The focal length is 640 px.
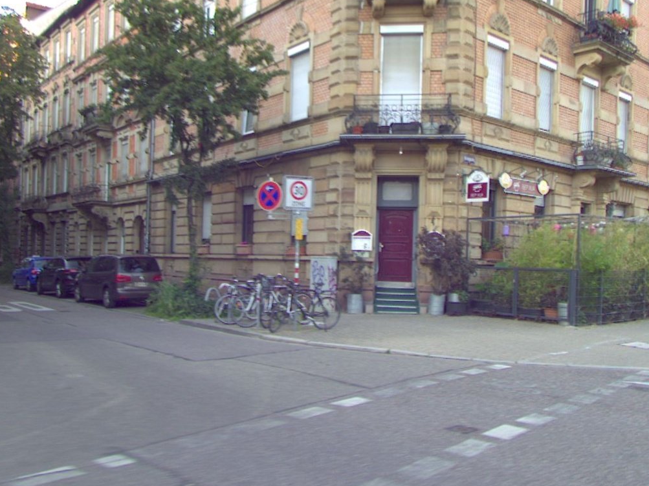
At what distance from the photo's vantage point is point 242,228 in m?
21.8

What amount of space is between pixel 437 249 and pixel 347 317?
9.27ft

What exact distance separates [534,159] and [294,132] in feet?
23.4

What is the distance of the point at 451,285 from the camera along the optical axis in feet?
55.9

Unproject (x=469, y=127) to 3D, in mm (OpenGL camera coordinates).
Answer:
(3795, 2941, -17585)

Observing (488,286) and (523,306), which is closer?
(523,306)

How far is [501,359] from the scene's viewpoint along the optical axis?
1033 centimetres

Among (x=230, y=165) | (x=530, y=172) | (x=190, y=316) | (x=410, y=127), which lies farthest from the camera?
(x=530, y=172)

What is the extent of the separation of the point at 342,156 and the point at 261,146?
4016mm

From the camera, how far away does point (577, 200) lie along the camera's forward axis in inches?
848

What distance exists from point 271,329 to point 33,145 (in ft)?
115

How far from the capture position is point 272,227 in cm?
1989

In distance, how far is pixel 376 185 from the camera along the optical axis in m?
17.5

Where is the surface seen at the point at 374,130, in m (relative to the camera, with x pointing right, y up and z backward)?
(1.26, 2.80, -16.85)

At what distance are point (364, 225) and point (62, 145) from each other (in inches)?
1009

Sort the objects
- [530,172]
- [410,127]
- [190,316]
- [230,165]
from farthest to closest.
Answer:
[530,172] → [230,165] → [410,127] → [190,316]

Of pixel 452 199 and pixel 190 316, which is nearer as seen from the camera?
pixel 190 316

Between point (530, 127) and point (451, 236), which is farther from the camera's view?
point (530, 127)

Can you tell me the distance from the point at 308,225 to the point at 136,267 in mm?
6408

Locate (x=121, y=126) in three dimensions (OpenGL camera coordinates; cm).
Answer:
(-956, 527, -2958)

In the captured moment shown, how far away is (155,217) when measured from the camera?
26.5 metres

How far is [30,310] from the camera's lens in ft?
58.6

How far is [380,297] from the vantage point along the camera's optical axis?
17.2 m
